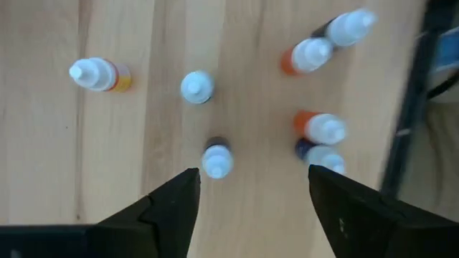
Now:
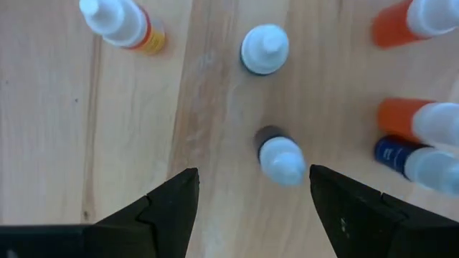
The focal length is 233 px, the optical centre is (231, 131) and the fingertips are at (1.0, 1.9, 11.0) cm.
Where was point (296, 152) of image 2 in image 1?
[229, 156]
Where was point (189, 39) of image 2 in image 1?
[150, 77]
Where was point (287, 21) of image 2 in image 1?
[220, 59]
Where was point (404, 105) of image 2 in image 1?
[305, 116]
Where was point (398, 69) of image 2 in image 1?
[303, 89]
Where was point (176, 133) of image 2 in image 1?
[145, 147]
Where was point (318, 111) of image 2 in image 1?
[249, 122]
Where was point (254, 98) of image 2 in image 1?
[201, 117]
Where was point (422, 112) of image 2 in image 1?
[311, 121]
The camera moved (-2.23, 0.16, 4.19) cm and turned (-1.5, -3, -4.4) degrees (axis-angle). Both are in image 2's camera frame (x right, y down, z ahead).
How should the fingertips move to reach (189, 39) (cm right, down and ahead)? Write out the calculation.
In image 1: (150, 77)
Lens distortion: small
With the camera's turn undone = (150, 77) rotated by (1.5, 3, 4.4) degrees = (167, 66)
Disparity in y = 66 - 39 = 27 px
Pixels from centre = 66 - 131 = -65 px
Depth = (focal length * move down - pixels from centre * move ahead) / disparity = (233 * 0.16 - (-65) * 4.19) / 27 = (37.28 - (-272.35)) / 27 = 309.63 / 27 = 11.5 cm
Right of the camera = (x - centre x) * depth / focal length = (189 - 231) * 11.5 / 233 = -2.1 cm
Down from the camera = (y - centre y) * depth / focal length = (39 - 131) * 11.5 / 233 = -4.5 cm
From the fingertips = (right, down, depth) - fingertips = (-2.1, -4.5, 11.5) - (1.0, 1.9, 11.0) = (-3.1, -6.4, 0.5) cm
Between the fingers? no
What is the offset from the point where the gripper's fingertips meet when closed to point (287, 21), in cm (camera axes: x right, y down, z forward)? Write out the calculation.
In image 1: (220, 59)
Lens distortion: small
With the camera's turn undone = (220, 59) rotated by (1.5, 3, 4.4) degrees = (238, 52)
Disparity in x = 238 - 287 = -49 px
Pixels from centre = 238 - 231 = 7 px
Depth = (focal length * move right - pixels from centre * move ahead) / disparity = (233 * (-2.23) - 7 * 4.19) / (-49) = (-519.59 - 29.33) / (-49) = -548.92 / (-49) = 11.2 cm
Right of the camera = (x - centre x) * depth / focal length = (287 - 231) * 11.2 / 233 = 2.7 cm
Down from the camera = (y - centre y) * depth / focal length = (21 - 131) * 11.2 / 233 = -5.3 cm
From the fingertips = (right, down, depth) - fingertips = (2.7, -5.3, 11.2) - (1.0, 1.9, 11.0) = (1.7, -7.2, 0.2) cm
Between the fingers? no
